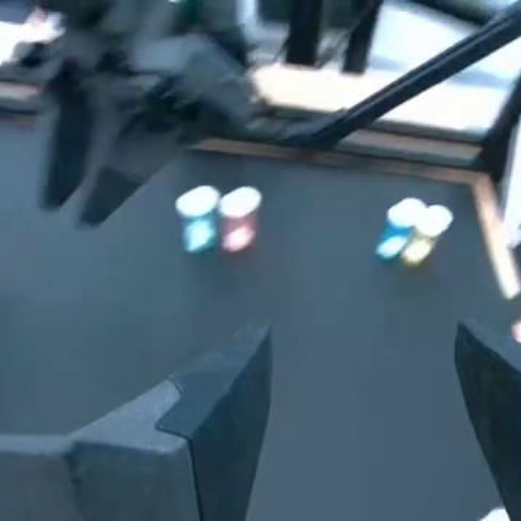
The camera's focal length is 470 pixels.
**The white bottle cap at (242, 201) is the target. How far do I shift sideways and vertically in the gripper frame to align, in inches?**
left 3.2 in, then down 1.4 in

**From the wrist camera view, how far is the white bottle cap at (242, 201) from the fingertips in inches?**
approximately 13.3 in

